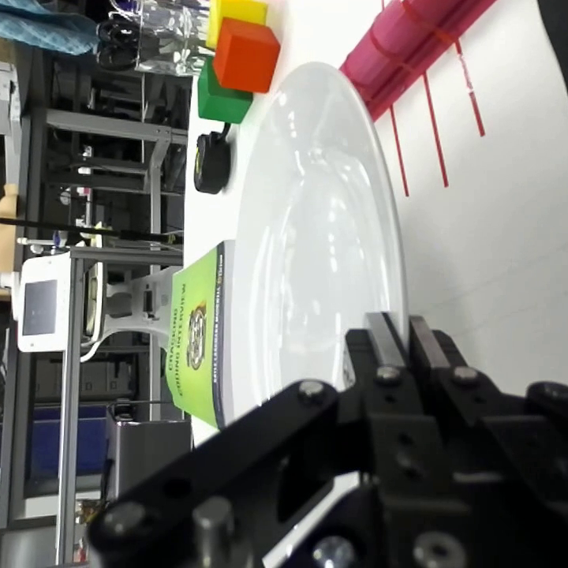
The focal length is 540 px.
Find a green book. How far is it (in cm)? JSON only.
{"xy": [197, 365], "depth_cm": 57.4}
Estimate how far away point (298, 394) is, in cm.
11.9
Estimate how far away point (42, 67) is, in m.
2.913
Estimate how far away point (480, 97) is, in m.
0.257
